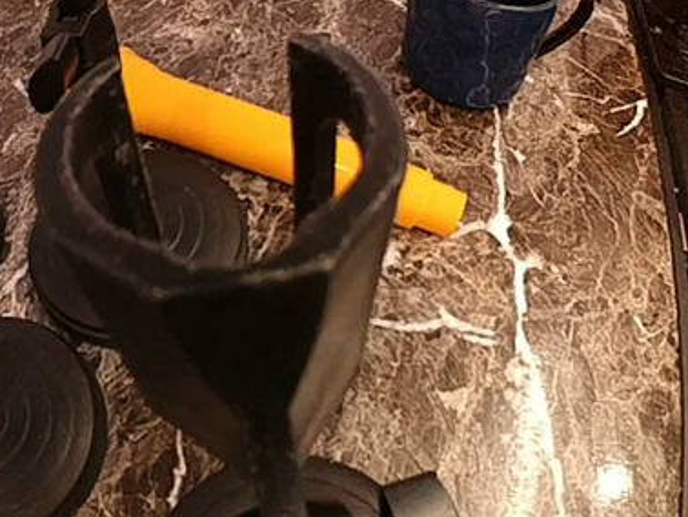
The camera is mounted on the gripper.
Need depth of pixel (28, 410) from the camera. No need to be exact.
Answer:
From the lens, pixel (28, 410) is about 24 cm away.
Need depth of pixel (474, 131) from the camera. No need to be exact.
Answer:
From the lens, pixel (474, 131) is about 37 cm away.
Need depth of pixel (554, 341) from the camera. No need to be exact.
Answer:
From the lens, pixel (554, 341) is about 30 cm away.
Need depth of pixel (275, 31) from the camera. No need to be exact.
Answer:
From the lens, pixel (275, 31) is about 40 cm away.
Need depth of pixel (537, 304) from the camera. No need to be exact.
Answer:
From the lens, pixel (537, 304) is about 31 cm away.
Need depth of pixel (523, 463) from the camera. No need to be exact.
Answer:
From the lens, pixel (523, 463) is about 27 cm away.
